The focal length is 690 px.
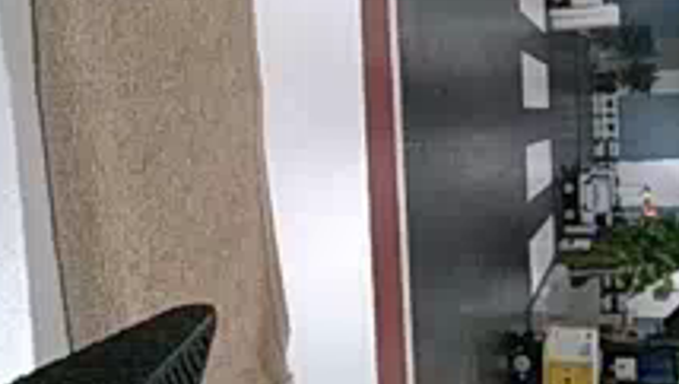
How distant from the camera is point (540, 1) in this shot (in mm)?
7620

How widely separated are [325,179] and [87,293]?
26.0 cm

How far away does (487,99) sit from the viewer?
4.98 metres

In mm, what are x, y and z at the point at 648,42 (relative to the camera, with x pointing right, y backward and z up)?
(4164, -8621, 2009)

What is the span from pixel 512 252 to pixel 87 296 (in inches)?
218.82

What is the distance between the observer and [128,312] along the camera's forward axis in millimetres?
365

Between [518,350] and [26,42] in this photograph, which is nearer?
[26,42]

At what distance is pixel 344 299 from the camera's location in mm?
613

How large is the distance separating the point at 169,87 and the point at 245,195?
9.6 centimetres

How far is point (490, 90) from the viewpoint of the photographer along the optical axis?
5.07 meters

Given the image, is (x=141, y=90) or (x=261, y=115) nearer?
(x=141, y=90)

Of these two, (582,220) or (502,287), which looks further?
(582,220)

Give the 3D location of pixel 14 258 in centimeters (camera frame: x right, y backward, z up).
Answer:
(-13.0, -31.8, -2.6)

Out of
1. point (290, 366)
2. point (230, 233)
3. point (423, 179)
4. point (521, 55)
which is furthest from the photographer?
point (521, 55)

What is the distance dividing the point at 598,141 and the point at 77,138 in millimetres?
9706

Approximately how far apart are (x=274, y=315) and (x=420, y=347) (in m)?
3.12

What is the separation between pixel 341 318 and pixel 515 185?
18.270ft

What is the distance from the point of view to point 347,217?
61.9 centimetres

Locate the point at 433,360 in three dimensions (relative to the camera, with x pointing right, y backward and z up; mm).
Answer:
(502, -3659, -878)

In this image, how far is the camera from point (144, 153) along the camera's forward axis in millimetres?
370

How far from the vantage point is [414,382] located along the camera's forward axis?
11.050 feet

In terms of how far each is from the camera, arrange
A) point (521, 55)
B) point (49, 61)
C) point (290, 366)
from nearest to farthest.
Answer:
point (49, 61) → point (290, 366) → point (521, 55)

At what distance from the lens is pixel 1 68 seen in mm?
311
